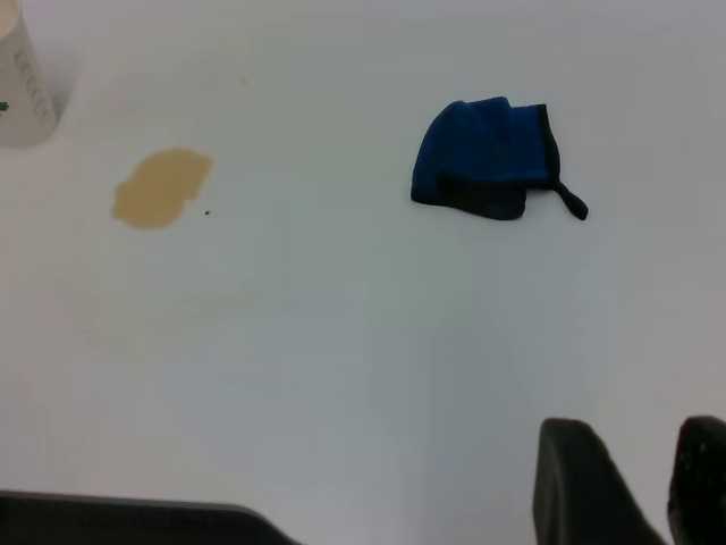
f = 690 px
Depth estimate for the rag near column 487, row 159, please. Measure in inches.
Approx. 24.0 inches
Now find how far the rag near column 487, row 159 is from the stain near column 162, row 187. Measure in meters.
Approx. 0.291 meters
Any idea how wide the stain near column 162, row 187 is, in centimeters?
Approx. 9.7 centimeters
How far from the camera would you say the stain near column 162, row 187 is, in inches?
Approx. 24.5 inches
